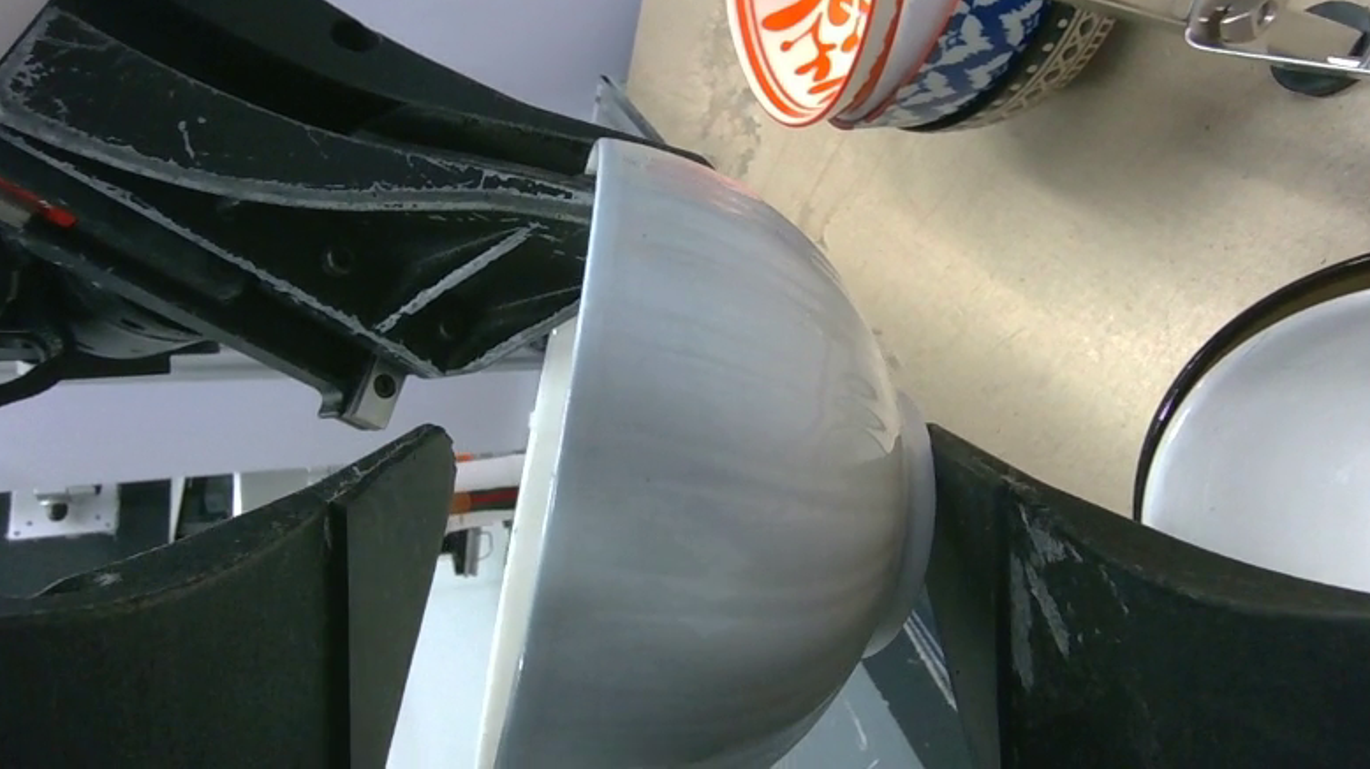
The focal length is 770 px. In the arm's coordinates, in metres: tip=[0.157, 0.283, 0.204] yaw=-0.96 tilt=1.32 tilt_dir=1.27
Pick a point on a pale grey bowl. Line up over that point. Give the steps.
Pale grey bowl: at (719, 544)
Going straight down, the gripper lands at: (1276, 405)
Error right in the image ≈ 0.057 m, ignoring height (the point only appears left of the landing spot because of the viewpoint)
Error up in the image ≈ -0.006 m
Image right, in the arm's axes = (cos(yaw), sin(yaw)) = (cos(-0.96), sin(-0.96)) = (0.574, -0.819)
Image up, in the arm's axes = (-sin(yaw), cos(yaw)) = (0.819, 0.574)
Move = error right · image right + error up · image up = 0.057 · (0.574, -0.819) + (-0.006) · (0.819, 0.574) = (0.028, -0.050) m
New position = tip + move = (0.157, 0.283) + (0.028, -0.050) = (0.185, 0.233) m
Length of the move = √(0.028² + (-0.050)²) = 0.057 m
Lined up before moving (within 0.02 m)? 0.057 ≥ 0.02, so no
